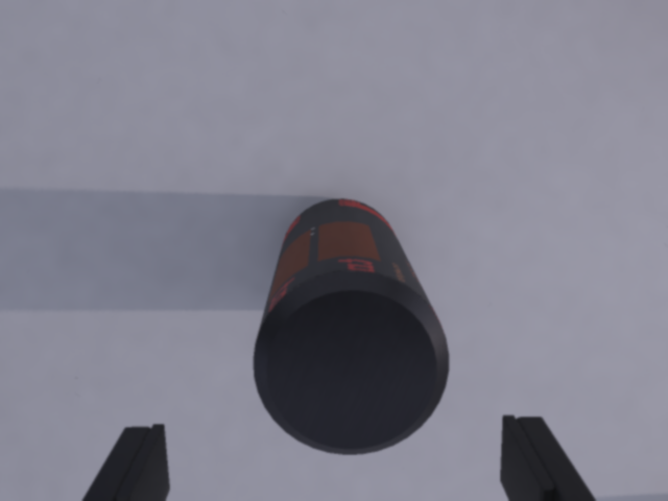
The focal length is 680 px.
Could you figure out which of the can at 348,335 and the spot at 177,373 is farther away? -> the spot at 177,373
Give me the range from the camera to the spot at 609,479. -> around 337 millimetres
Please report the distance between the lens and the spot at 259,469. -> around 333 millimetres
